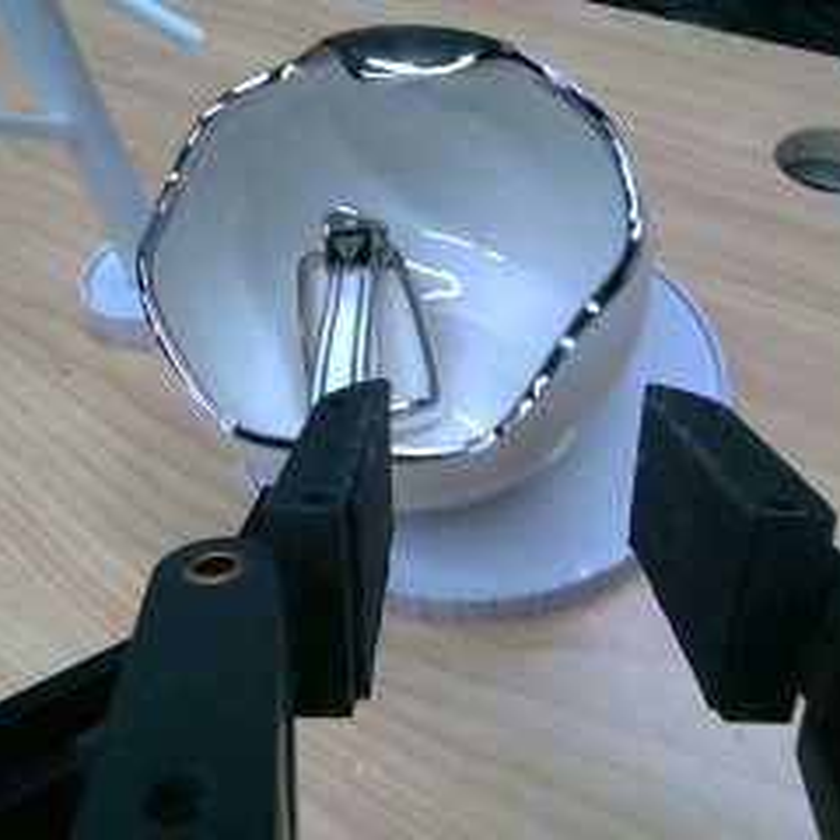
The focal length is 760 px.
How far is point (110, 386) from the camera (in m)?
0.291
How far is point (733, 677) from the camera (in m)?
0.079
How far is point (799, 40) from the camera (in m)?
1.625
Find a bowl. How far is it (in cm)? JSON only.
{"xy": [397, 236], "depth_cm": 25.8}
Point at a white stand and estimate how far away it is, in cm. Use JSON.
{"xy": [71, 124], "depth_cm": 24.6}
